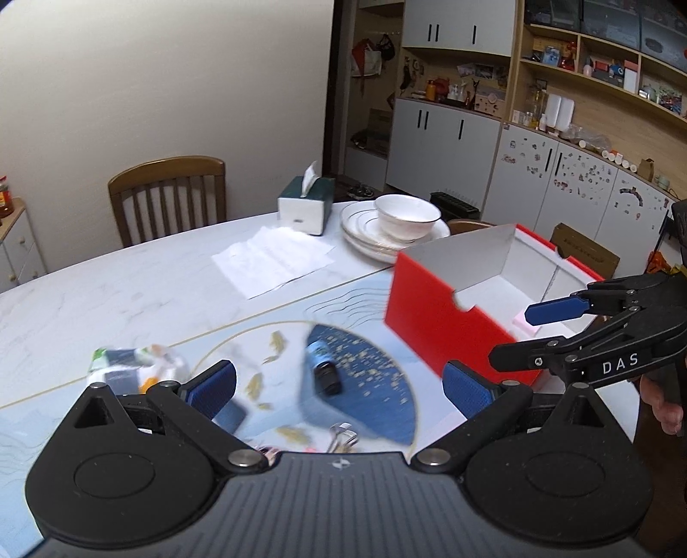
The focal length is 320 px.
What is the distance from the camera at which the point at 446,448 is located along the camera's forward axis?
0.06 m

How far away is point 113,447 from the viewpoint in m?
0.05

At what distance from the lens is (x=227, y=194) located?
4.039 feet

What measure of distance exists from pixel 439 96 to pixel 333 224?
2.28 meters

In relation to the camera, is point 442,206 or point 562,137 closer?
point 562,137

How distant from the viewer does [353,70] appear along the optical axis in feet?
8.48

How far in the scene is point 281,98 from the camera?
1128 millimetres

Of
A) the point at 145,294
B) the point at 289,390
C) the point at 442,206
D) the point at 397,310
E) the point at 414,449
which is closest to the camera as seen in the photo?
the point at 414,449

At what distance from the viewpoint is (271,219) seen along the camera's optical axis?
64.5cm

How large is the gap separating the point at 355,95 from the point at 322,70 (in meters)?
1.87

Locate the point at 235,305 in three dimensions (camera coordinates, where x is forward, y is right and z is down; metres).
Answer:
(0.427, -0.143, 0.027)

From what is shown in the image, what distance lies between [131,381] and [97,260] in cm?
37.4

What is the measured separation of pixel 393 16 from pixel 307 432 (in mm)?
3374

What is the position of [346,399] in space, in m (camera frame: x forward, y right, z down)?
(0.320, 0.007, 0.118)

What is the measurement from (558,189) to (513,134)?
0.45 metres

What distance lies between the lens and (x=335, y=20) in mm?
2329

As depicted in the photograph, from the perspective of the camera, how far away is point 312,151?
1.35 metres

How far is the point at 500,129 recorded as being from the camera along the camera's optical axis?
1.72 m

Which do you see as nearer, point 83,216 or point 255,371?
point 255,371

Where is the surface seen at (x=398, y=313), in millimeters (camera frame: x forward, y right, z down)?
(389, 72, 34)

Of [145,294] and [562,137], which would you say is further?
[562,137]

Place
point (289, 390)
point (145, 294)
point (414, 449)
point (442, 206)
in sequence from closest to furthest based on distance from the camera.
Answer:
point (414, 449) < point (289, 390) < point (145, 294) < point (442, 206)

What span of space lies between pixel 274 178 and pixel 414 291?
44.76 inches
